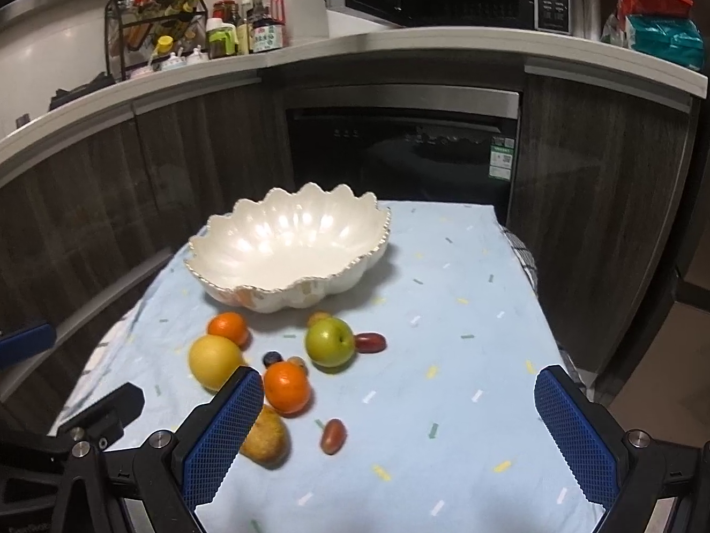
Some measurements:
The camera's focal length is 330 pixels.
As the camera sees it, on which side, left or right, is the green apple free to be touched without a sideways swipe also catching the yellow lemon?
Right

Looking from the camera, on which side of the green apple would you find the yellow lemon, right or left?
Left

